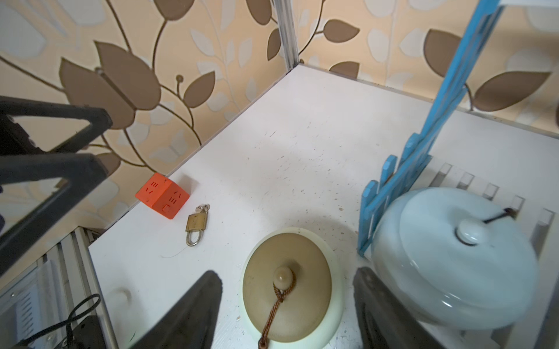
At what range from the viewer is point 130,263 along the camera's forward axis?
1.228ft

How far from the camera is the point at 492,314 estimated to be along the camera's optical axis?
14.6 centimetres

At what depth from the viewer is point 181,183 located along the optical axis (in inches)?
18.10

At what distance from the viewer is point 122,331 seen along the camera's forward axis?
313 millimetres

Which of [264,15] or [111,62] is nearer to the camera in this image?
[111,62]

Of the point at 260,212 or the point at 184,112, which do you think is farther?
the point at 184,112

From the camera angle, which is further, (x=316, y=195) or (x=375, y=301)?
(x=316, y=195)

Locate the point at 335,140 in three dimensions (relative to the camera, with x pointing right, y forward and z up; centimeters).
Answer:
(11.3, 43.5, 6.2)

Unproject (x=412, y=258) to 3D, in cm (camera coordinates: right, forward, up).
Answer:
(11.1, 16.9, -7.1)

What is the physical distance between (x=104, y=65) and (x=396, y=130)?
0.591 m

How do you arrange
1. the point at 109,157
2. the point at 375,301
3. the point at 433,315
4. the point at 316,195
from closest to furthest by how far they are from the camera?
the point at 375,301 → the point at 433,315 → the point at 316,195 → the point at 109,157

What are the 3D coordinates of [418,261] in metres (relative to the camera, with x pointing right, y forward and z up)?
(0.114, 0.166, -0.073)

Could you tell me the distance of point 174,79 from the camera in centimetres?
47.1

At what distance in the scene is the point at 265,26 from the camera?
593 mm

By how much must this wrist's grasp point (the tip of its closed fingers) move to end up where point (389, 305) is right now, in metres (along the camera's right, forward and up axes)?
(0.039, -0.022, 0.004)

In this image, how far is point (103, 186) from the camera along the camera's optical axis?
0.449 metres

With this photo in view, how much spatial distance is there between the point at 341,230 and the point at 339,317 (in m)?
0.142

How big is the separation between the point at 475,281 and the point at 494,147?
328 mm

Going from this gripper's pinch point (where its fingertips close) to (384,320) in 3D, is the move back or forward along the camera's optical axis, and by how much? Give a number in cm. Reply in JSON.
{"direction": "back", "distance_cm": 2.0}

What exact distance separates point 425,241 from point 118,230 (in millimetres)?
547

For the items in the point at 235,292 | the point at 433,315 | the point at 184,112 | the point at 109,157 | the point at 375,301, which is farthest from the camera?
the point at 184,112

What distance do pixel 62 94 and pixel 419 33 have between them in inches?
26.11

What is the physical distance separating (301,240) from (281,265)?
3.4 centimetres

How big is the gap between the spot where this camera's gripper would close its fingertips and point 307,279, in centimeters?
12.3

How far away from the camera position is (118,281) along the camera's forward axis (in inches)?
14.11

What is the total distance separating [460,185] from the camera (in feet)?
1.071

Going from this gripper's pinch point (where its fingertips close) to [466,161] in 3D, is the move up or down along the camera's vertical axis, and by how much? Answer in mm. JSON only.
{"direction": "up", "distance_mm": 66}
